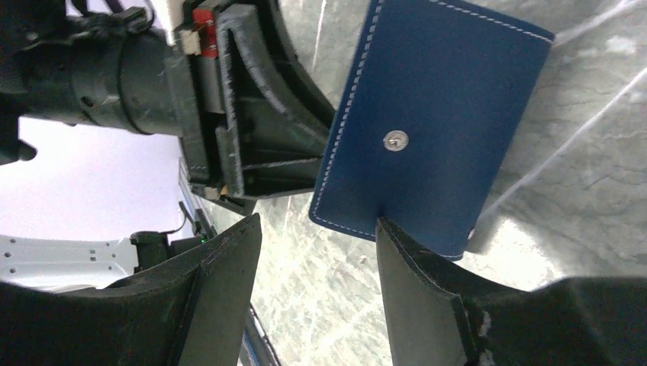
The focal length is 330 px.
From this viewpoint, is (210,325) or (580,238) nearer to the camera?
(210,325)

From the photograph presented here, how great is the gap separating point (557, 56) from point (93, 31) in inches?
8.27

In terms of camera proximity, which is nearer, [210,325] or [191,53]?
[210,325]

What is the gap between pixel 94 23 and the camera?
0.535ft

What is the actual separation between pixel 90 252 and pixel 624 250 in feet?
1.804

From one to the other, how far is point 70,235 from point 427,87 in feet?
2.926

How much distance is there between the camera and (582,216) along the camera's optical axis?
0.127 meters

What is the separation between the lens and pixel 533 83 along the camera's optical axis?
12.3 cm

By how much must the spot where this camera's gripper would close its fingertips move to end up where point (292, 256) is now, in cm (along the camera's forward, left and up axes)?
(19.3, 3.2, -5.9)

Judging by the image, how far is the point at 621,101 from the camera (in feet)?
0.377

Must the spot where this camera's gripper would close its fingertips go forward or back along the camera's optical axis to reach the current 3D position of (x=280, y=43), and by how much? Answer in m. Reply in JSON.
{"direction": "forward", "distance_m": 0.029}

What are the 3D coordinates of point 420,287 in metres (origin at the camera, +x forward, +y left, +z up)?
(0.074, -0.020, -0.024)

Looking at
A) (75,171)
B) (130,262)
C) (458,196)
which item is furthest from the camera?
(75,171)

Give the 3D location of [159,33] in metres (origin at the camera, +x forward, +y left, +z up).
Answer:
(0.163, 0.085, 0.074)

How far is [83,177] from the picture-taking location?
698mm

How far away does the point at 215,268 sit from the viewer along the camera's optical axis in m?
0.090

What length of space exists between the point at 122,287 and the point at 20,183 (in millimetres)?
801

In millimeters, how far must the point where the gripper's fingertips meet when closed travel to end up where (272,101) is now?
61

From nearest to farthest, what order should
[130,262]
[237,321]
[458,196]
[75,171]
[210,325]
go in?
[210,325], [237,321], [458,196], [130,262], [75,171]

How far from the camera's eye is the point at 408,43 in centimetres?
12.3

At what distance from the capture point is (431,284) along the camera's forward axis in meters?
0.073

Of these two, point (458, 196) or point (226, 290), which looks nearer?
point (226, 290)

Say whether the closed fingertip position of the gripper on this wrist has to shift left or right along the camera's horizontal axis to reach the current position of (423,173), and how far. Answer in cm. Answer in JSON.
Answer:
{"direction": "right", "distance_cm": 4.6}

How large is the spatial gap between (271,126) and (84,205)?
29.90 inches

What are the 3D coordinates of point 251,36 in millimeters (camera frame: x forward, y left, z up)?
(141, 33, 62)

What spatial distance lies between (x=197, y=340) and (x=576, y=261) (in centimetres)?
14.0

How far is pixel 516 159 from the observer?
14.6 cm
